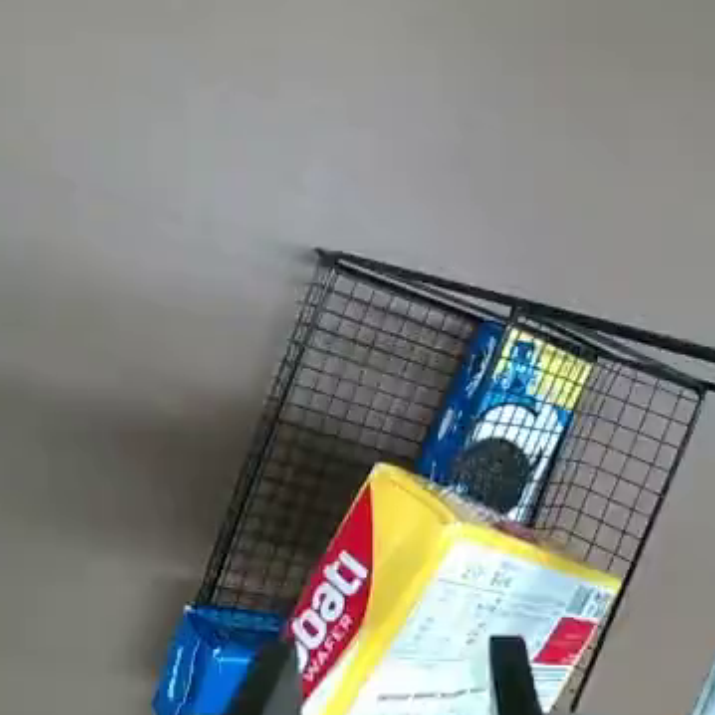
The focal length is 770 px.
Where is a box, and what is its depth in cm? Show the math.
Position in the image: (506, 413)
Edges: (448, 393), (559, 443)
Size in the image = sqrt((559 - 448)^2 + (443 - 393)^2) = 122 px
True size: about 7.6 cm
Distance = focal length * true size / size in the image = 770 * 7.6 / 122 = 48.0 cm
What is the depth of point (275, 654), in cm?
13.9
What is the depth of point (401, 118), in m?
0.474
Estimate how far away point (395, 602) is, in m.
0.231
